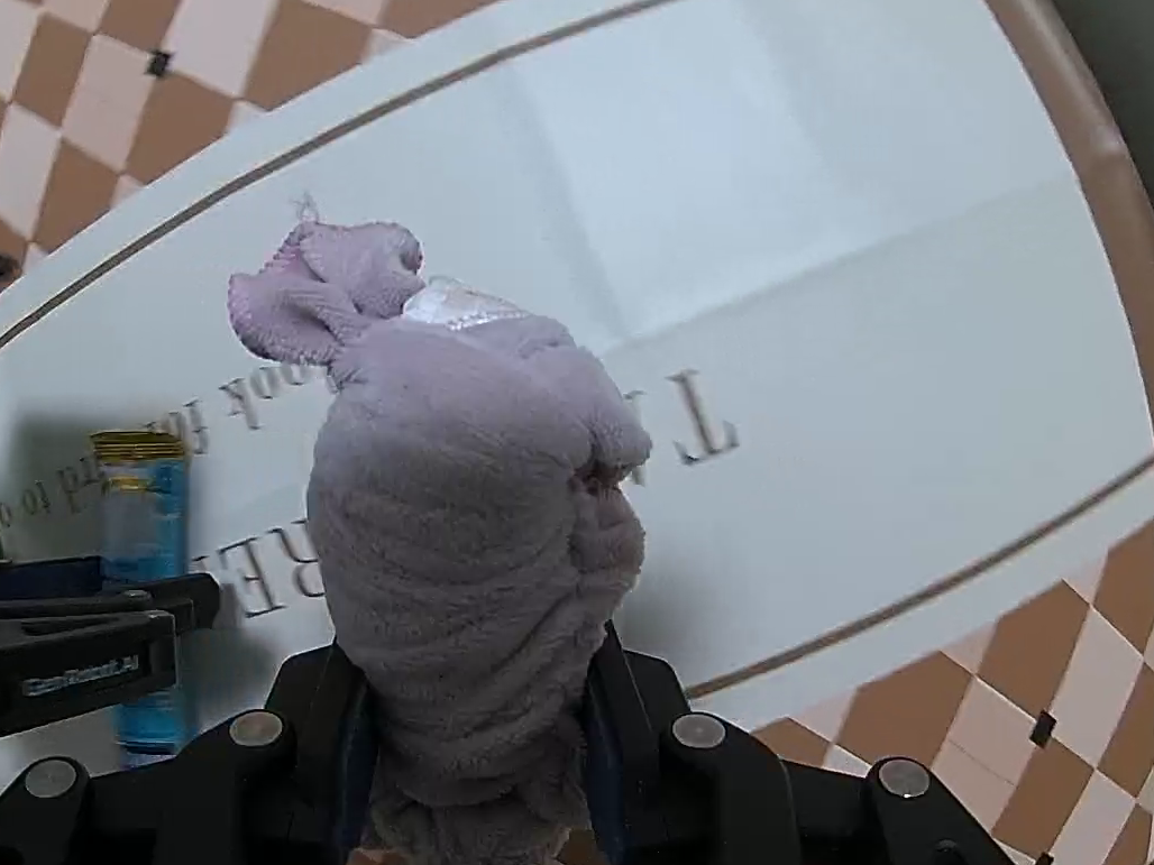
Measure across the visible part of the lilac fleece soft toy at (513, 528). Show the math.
Physical size: about 4.2 cm
Edges: (322, 578), (627, 499)
Apparent size = sqrt((627 - 322)^2 + (578 - 499)^2) = 315 px
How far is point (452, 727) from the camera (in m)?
0.09
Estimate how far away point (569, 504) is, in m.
0.08
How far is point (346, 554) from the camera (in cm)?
8.5
